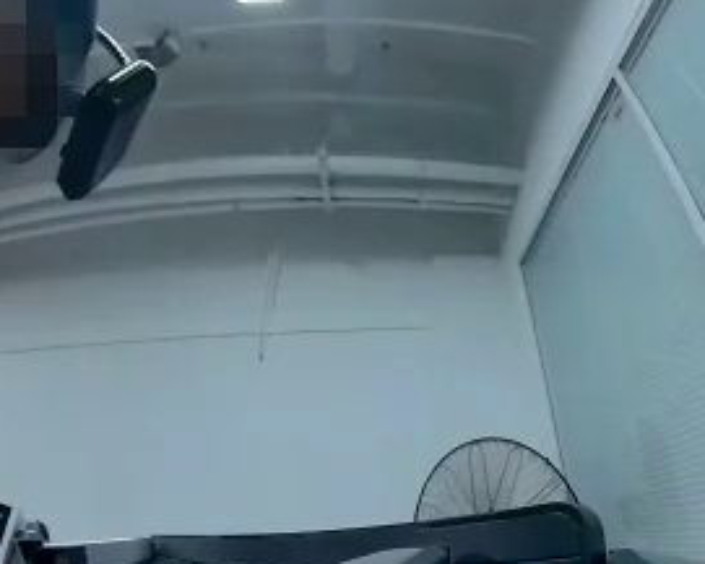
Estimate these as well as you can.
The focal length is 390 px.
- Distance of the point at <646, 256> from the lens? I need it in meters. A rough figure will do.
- 0.85 meters
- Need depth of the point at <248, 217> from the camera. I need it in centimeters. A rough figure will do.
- 226 centimeters
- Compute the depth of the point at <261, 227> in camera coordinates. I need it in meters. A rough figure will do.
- 2.22 meters
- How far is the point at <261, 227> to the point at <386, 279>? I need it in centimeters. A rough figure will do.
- 73 centimeters
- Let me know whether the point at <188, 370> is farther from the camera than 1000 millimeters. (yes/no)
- yes
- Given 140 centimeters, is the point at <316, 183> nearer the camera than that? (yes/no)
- no
